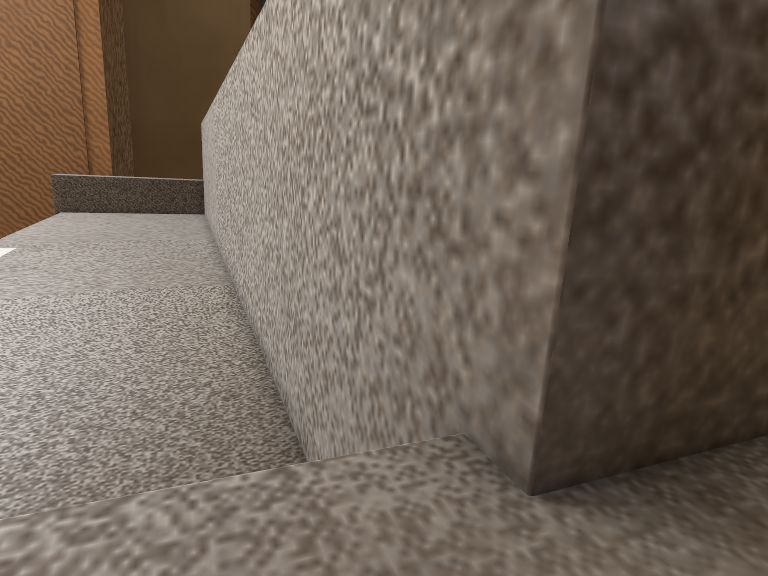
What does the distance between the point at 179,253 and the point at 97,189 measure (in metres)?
1.32

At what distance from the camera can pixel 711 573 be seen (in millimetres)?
138

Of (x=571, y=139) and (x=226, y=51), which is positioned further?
(x=226, y=51)

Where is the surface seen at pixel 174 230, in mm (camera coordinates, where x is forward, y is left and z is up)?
(2052, 905, 248)

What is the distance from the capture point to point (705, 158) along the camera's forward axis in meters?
0.16

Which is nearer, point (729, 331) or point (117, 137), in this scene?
point (729, 331)

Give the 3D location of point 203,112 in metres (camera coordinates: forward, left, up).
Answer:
(4.209, 1.599, 1.555)

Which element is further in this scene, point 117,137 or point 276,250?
point 117,137

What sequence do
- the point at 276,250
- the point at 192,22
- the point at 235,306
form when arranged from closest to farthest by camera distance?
the point at 276,250, the point at 235,306, the point at 192,22

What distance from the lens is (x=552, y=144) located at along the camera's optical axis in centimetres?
14.8

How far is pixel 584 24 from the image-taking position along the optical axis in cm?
13.5

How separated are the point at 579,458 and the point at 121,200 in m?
2.85

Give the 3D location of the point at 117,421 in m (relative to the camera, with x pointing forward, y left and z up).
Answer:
(0.550, 0.309, -0.155)

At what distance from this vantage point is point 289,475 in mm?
171

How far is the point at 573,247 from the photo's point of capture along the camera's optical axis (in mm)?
146

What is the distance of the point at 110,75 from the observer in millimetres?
2835

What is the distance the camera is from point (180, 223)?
228.7cm

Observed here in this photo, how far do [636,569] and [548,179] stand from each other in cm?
11.8

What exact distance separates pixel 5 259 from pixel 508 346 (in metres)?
1.61

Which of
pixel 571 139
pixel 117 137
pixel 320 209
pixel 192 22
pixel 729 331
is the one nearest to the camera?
pixel 571 139

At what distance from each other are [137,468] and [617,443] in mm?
457

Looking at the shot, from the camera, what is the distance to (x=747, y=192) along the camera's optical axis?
0.561 feet

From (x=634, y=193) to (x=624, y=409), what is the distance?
0.08 m
